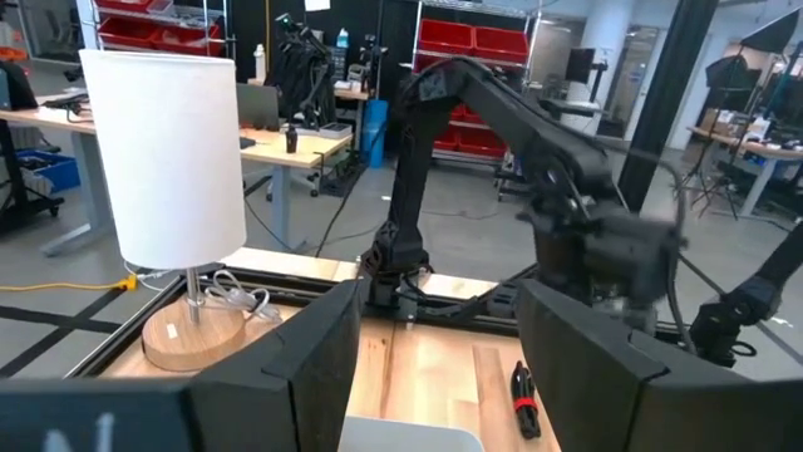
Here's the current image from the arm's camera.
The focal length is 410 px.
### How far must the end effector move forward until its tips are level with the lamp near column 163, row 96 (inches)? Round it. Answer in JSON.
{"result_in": 14}

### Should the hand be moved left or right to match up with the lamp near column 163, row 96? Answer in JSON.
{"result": "left"}

